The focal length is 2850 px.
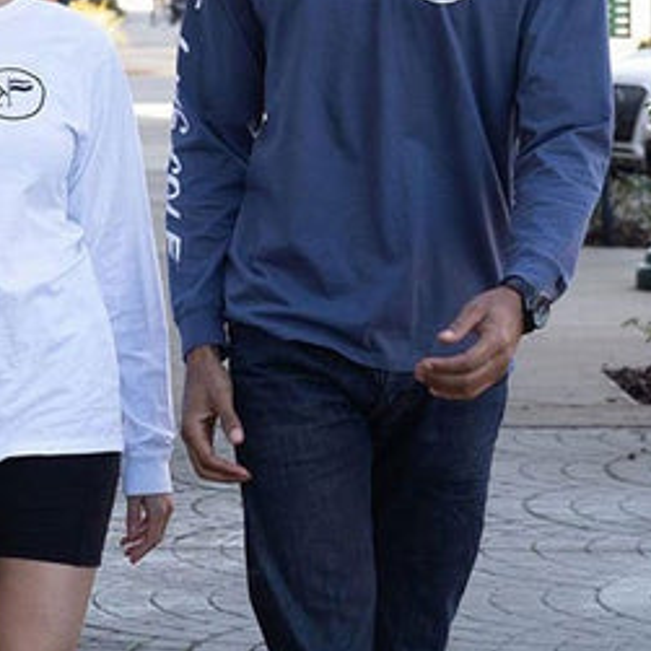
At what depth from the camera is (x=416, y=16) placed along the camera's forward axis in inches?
153

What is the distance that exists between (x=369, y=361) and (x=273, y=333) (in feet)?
0.46

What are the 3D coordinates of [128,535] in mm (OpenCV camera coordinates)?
(-290, 310, 4195)

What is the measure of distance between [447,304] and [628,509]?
5258 millimetres

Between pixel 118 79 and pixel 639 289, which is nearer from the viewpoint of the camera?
pixel 118 79

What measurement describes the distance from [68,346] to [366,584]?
1.75 ft

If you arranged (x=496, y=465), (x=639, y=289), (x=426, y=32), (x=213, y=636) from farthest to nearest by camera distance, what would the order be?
(x=639, y=289), (x=496, y=465), (x=213, y=636), (x=426, y=32)

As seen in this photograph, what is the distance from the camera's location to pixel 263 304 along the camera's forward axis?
3.95 m

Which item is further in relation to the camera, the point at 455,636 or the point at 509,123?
the point at 455,636

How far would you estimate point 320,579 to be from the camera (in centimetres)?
391

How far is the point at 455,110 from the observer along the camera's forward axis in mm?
3930

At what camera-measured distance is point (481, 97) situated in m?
3.98

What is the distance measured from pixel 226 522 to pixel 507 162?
4900mm

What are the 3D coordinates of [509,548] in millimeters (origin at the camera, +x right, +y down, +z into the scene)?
(545, 661, 8488)

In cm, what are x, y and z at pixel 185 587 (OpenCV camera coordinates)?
(-39, 73, 792)

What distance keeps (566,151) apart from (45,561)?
92 cm

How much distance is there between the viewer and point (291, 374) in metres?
3.94

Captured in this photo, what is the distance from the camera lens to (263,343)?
3.95 metres

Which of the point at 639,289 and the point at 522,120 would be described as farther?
the point at 639,289

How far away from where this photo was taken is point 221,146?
409cm

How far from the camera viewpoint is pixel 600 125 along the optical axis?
156 inches

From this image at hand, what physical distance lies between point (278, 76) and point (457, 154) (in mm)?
270

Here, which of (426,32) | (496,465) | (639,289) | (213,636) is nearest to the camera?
(426,32)
